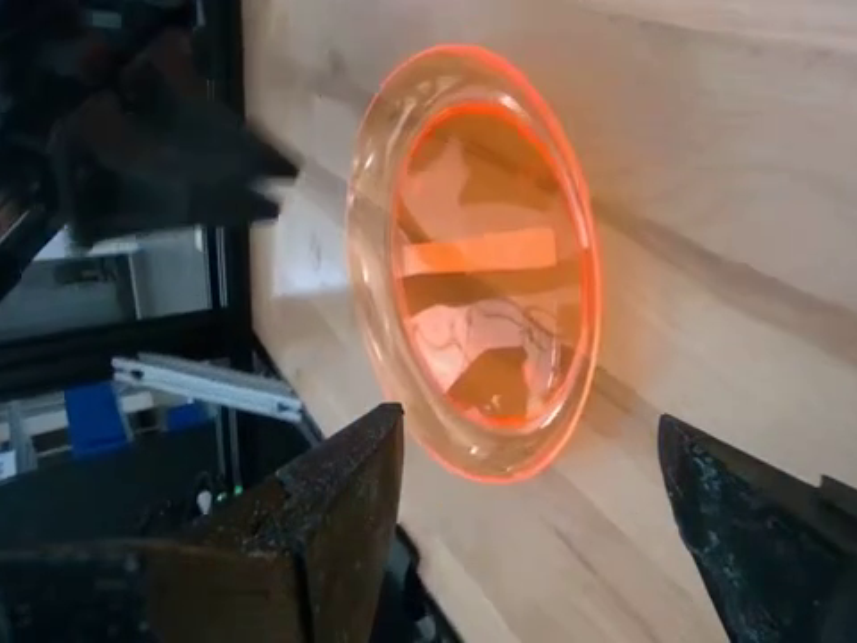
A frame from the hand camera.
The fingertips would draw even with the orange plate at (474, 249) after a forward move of 4.6 inches.
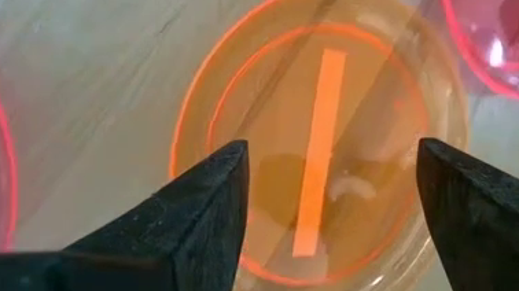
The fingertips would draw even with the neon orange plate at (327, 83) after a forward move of 3.8 inches.
